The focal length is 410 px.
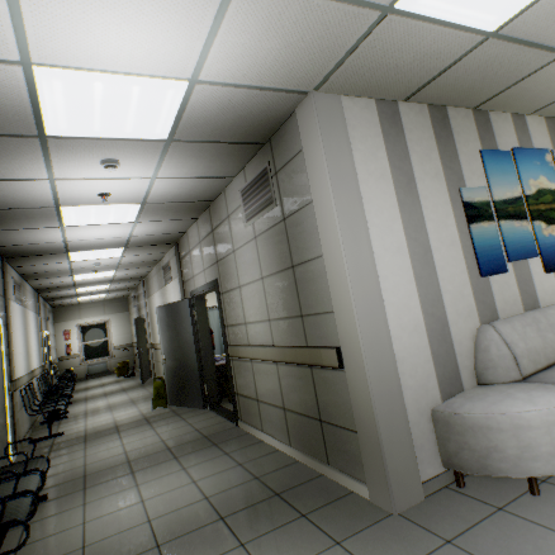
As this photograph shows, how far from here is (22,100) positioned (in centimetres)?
280

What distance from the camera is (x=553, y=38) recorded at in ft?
9.65

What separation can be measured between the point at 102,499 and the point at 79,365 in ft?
51.1

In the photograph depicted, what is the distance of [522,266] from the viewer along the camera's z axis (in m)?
4.06

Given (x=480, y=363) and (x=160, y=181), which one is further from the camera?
(x=160, y=181)

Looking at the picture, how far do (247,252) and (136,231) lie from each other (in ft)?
9.52

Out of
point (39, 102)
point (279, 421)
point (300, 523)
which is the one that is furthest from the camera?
point (279, 421)

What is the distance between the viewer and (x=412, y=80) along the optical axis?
329 cm

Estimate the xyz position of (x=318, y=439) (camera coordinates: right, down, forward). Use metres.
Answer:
(0.41, 1.51, 4.00)

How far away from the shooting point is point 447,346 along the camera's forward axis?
3.49 metres

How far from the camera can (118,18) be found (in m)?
2.16

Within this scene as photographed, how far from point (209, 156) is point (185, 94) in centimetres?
126

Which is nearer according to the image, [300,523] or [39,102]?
[39,102]

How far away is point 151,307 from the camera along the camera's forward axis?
514 inches

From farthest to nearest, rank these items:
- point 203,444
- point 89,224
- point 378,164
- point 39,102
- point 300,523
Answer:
1. point 89,224
2. point 203,444
3. point 378,164
4. point 300,523
5. point 39,102

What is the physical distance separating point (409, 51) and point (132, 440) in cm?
649

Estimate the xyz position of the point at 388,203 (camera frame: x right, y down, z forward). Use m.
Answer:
(0.98, -0.66, 3.44)

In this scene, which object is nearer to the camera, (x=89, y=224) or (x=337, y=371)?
(x=337, y=371)

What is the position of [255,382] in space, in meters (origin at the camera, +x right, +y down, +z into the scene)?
(-0.27, 1.31, 5.38)

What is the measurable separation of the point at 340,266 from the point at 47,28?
239 centimetres

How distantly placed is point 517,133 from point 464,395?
122 inches

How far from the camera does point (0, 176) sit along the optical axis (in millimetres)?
4002

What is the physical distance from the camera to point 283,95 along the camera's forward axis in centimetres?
323
